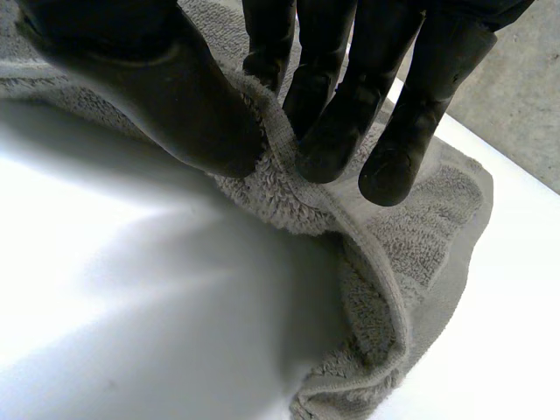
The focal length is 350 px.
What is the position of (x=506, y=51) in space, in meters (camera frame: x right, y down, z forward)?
(0.371, -0.253, 0.553)

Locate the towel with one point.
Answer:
[420,235]

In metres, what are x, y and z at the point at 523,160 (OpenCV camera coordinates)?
(0.405, -0.076, 0.560)

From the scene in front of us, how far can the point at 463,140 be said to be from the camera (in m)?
0.557

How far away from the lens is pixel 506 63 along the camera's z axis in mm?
555

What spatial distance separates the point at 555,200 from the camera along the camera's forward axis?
0.503m

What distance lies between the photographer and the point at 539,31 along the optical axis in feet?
1.709

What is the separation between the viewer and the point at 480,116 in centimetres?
59.4

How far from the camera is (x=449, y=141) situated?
1.746 feet

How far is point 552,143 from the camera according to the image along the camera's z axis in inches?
20.91

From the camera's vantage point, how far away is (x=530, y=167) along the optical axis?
21.86 inches
